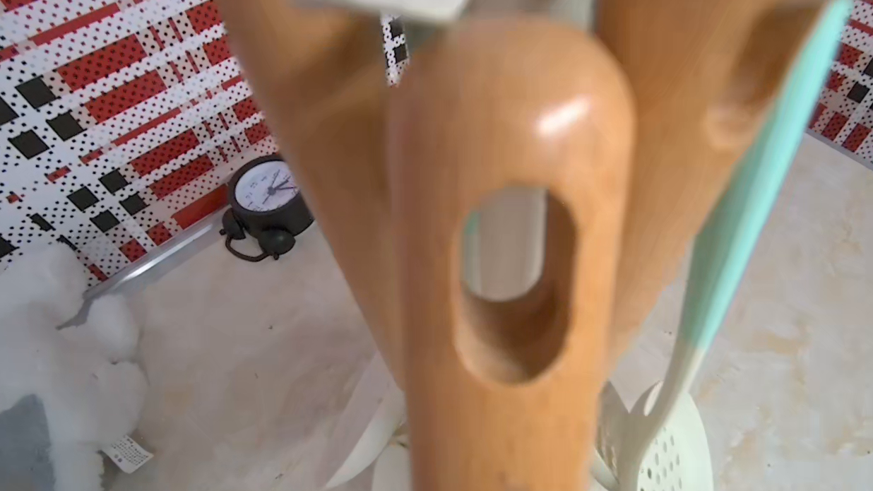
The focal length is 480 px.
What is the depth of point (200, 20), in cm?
45.3
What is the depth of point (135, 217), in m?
0.527
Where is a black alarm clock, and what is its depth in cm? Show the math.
Location: (266, 213)
Endpoints: (239, 169), (280, 255)
Span in the image = √((280 − 239)² + (255 − 169)²) = 95 px
Actual span ≈ 10.5 cm
Distance = focal length × actual span ÷ span in the image = 480 × 10.5 ÷ 95 = 53.1 cm
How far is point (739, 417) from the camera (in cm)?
43.6
